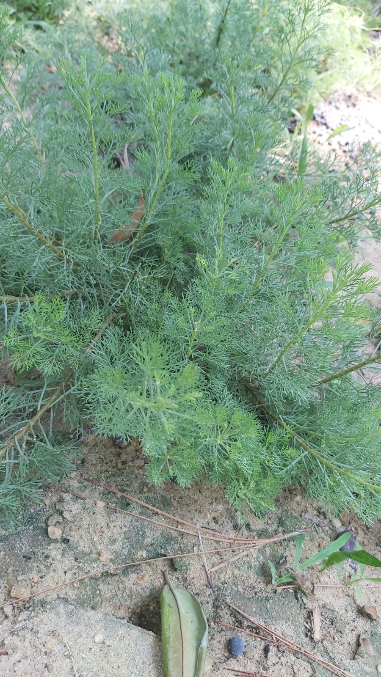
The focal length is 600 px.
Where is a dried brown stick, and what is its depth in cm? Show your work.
Location: (165, 524)
Endpoints: (45, 486), (291, 535)
Size in pixels = √((291 − 45)² + (535 − 486)²) = 251 px
Actual size ≈ 21.5 cm
Distance from the camera = focal length × actual size ÷ size in pixels = 600 × 21.5 ÷ 251 = 51.4 cm
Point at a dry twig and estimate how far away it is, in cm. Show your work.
Location: (205, 561)
Endpoints: (197, 522), (213, 592)
Size in pixels = √((213 − 197)² + (592 − 522)²) = 72 px
Actual size ≈ 5.8 cm
Distance from the camera = focal length × actual size ÷ size in pixels = 600 × 5.8 ÷ 72 = 48.3 cm
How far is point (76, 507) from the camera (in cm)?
50.5
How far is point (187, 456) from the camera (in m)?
0.45
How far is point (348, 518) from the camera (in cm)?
55.6
